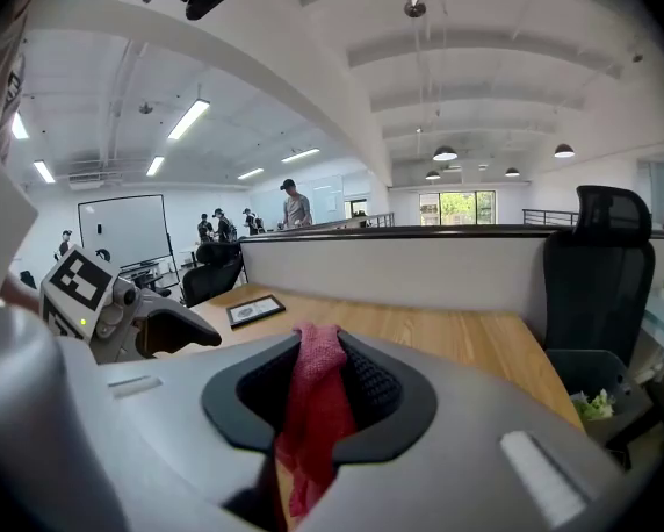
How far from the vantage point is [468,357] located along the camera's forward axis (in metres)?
0.331

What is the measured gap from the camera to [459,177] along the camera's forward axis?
16.732ft

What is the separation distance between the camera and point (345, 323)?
541mm

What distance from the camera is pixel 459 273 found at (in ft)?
1.613

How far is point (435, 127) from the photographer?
3.662 meters

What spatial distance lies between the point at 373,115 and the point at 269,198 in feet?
14.030

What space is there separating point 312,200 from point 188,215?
4.336 metres

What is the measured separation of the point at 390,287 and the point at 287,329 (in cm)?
37.4

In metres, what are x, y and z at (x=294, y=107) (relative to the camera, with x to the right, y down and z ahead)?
(-0.341, -1.464, 1.226)

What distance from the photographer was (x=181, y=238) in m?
4.641

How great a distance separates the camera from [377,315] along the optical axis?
566mm

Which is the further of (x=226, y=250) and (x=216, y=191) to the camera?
(x=216, y=191)

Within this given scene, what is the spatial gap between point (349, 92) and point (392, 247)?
299.3cm

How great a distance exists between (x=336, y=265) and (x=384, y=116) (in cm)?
491.1

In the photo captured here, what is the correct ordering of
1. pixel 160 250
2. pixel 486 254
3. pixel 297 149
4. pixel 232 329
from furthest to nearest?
pixel 297 149 > pixel 160 250 > pixel 232 329 > pixel 486 254

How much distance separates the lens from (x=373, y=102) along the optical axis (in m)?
3.027

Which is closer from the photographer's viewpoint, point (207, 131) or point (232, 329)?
point (232, 329)

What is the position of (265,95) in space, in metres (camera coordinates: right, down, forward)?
(-1.293, -3.311, 2.370)

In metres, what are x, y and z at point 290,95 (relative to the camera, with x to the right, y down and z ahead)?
(-0.335, -1.414, 1.049)

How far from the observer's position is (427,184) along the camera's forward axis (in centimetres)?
554.3

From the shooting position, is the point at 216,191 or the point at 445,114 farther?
the point at 216,191

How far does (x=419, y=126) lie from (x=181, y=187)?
764.4cm

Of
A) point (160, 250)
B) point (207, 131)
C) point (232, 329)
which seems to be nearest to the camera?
point (232, 329)
